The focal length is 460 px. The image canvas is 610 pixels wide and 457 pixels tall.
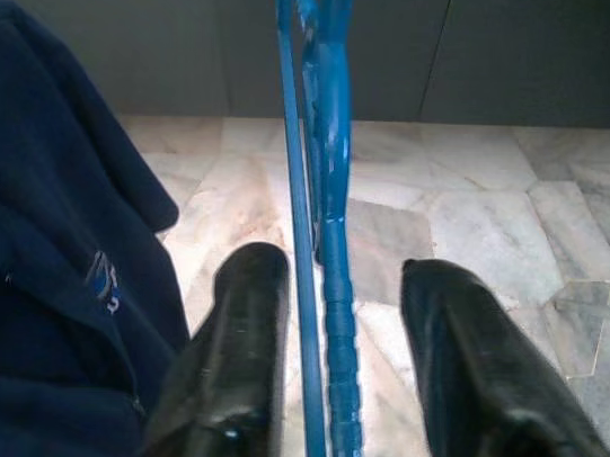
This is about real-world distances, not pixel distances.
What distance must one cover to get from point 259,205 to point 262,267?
1.018 m

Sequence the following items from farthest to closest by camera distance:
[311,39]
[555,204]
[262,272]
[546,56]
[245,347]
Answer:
[555,204], [546,56], [311,39], [262,272], [245,347]

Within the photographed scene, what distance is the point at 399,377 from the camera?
2.793 feet

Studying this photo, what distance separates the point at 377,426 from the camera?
802 millimetres

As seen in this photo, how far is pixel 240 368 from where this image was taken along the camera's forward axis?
6.2cm

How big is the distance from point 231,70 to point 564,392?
2.846 ft

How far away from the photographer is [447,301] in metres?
0.078

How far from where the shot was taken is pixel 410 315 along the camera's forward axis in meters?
0.092

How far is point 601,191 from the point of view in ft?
3.744

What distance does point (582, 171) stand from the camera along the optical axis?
1.181 metres

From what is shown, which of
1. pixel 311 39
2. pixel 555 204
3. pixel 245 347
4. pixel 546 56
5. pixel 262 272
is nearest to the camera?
pixel 245 347

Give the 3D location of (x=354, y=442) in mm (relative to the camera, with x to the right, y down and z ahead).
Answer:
(10, 43, 91)

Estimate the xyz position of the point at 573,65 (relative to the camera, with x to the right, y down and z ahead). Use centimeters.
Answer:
(49.1, -29.8, 83.5)

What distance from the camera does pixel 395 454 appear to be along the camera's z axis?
0.776m

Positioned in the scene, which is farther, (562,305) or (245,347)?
(562,305)

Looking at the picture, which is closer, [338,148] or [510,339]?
[510,339]

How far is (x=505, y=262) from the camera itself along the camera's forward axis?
1.007m

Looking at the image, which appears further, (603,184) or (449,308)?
(603,184)

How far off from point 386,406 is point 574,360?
381 millimetres

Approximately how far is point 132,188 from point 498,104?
80.1 cm

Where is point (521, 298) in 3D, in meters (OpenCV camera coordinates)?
(0.449, 0.147, 0.955)

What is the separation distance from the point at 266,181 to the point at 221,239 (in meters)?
0.201
